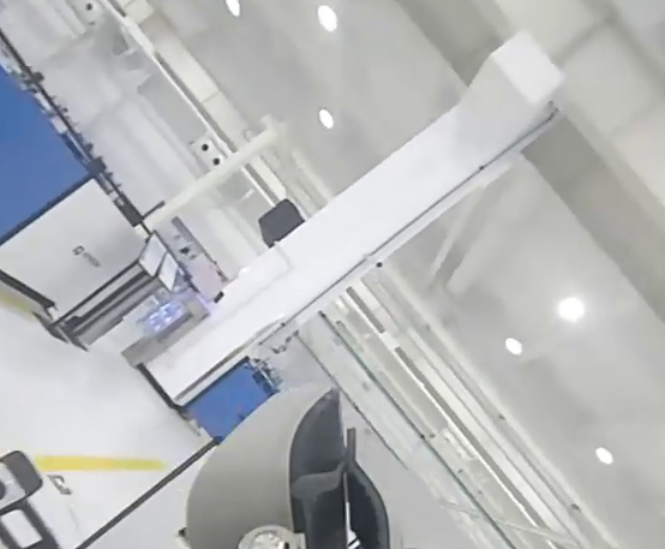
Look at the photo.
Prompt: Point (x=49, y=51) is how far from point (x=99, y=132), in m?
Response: Somewhere around 0.64m.

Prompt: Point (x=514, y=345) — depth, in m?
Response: Around 4.57m.

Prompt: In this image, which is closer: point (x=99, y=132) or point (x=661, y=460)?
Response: I'd say point (x=661, y=460).

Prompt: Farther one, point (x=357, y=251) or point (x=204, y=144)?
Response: It would be point (x=204, y=144).

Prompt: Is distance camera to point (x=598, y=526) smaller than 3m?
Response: no

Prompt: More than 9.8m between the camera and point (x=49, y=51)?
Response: no

